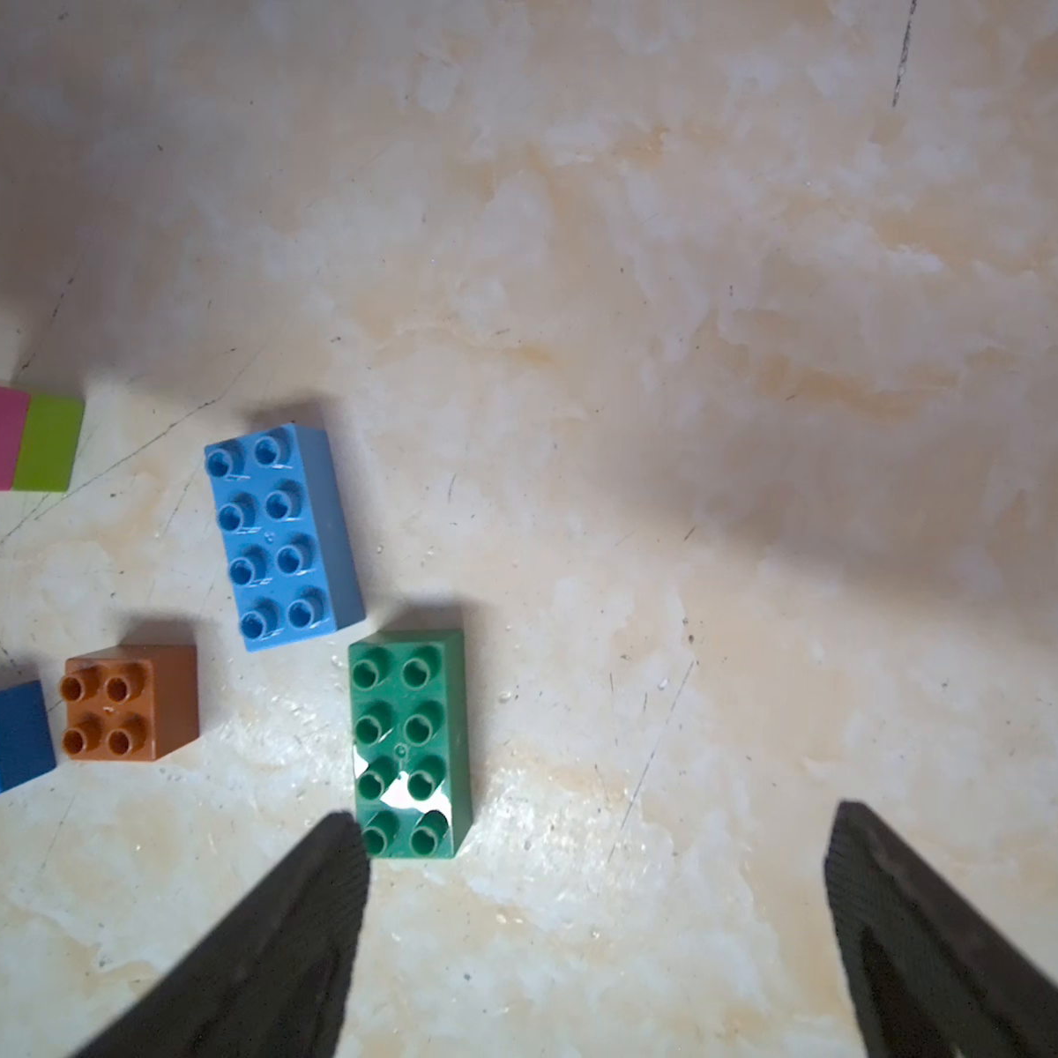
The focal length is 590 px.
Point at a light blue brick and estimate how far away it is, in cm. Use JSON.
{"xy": [268, 472], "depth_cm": 19.2}
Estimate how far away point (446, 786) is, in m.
0.187
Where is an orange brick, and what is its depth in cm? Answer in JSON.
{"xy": [127, 689], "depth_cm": 19.7}
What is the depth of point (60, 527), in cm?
21.8
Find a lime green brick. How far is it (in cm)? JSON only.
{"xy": [56, 413], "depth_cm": 20.8}
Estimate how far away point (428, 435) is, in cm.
20.6
